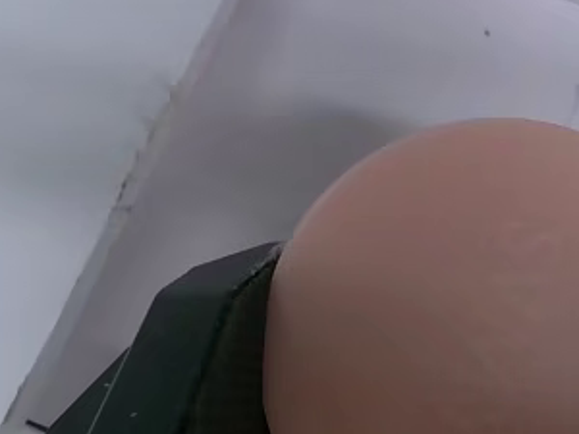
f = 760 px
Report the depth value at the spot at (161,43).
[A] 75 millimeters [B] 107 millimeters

B

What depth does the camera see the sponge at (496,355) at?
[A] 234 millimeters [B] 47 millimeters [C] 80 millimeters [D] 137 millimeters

C

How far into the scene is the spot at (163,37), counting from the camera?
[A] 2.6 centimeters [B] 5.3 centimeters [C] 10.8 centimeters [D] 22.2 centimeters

C

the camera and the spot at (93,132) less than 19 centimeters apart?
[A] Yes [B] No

A

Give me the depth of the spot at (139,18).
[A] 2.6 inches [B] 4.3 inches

B

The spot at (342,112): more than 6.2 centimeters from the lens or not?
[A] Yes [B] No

A

